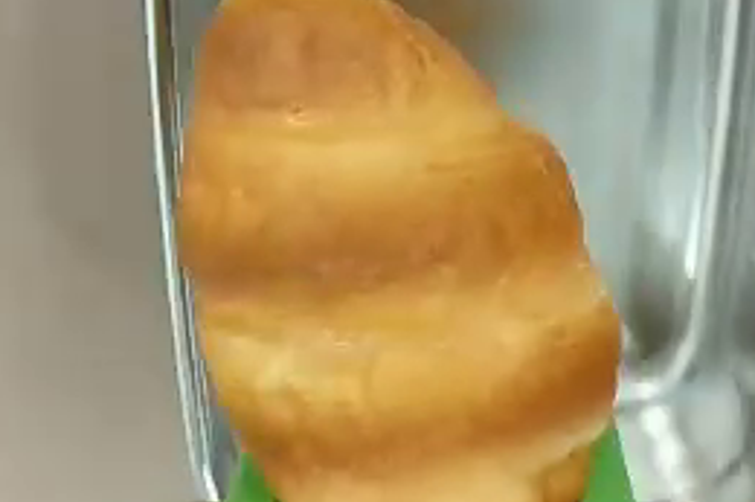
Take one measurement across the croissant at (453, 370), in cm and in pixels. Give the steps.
Real size ≈ 4.3 cm
Opposite edges: (233, 424), (619, 331)
Size in pixels = √((619 − 233)² + (424 − 331)²) = 397 px
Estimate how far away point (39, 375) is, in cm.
26.2
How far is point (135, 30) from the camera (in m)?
0.23
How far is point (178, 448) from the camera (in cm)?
27.1
